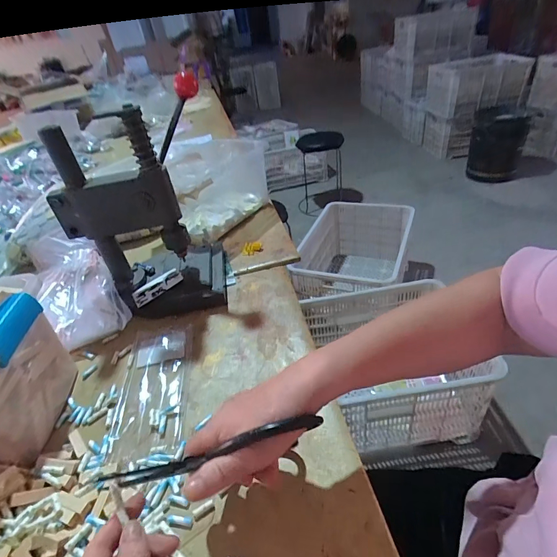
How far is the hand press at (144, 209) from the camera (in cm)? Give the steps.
Endpoints: (181, 70), (218, 307)
Physical size ≈ 36.5 cm
Size in the image = √((218 − 181)² + (307 − 70)²) = 240 px
Focal length ≈ 350 px
Depth = focal length × physical size / size in the image = 350 × 36.5 / 240 = 53.2 cm
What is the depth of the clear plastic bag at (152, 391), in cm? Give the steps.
Endpoints: (150, 337), (140, 467)
Physical size ≈ 17.3 cm
Size in the image = √((150 − 140)² + (467 − 337)²) = 130 px
Depth = focal length × physical size / size in the image = 350 × 17.3 / 130 = 46.6 cm
